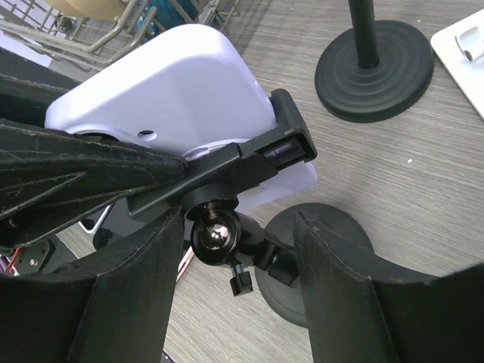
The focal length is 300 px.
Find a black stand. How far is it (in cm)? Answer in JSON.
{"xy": [375, 69], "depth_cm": 28.5}
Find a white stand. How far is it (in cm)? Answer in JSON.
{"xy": [463, 47], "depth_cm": 22.7}
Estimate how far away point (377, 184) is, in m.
0.273
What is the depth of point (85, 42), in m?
0.571
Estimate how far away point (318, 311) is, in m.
0.097
